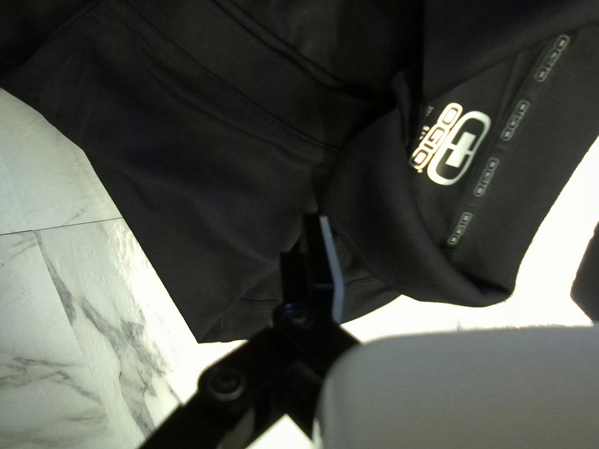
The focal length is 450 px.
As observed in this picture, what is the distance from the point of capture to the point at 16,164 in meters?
0.284

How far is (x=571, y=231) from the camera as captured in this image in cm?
27.9

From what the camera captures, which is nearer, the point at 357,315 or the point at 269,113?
the point at 269,113

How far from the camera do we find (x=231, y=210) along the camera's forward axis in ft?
0.908

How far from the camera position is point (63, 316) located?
326 mm

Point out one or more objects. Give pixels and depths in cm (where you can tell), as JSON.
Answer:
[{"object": "collar", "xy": [395, 225], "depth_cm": 24.9}, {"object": "pale label", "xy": [459, 149]}]

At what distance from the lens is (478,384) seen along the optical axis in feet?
0.230

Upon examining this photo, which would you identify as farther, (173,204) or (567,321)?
(567,321)

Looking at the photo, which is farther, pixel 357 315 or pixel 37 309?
pixel 37 309

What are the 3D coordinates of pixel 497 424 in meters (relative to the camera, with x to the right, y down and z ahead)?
(0.027, 0.028, 0.064)

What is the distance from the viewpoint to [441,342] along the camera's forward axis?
0.077 metres

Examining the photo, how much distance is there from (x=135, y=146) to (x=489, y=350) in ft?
0.779

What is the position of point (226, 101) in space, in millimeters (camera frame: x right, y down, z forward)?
(-42, -71, 260)

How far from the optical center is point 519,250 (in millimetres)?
282

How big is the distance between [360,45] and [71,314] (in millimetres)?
273

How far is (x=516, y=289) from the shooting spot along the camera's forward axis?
0.963ft

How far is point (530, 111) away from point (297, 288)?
0.650 ft
